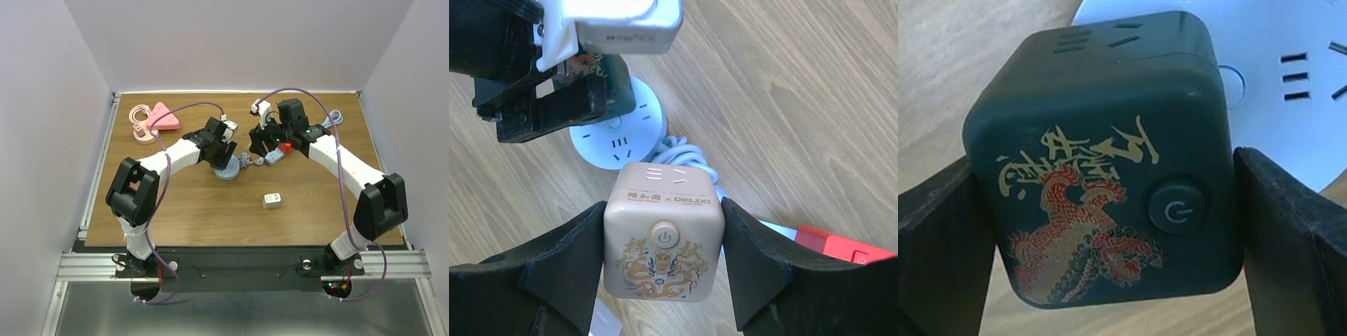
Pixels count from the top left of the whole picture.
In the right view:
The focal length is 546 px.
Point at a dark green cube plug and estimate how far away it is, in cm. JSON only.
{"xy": [1102, 158], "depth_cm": 11.2}
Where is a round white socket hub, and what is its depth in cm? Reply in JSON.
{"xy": [1304, 75], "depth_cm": 16.5}
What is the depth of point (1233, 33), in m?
0.161
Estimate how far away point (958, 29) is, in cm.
19.8
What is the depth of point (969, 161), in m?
0.117
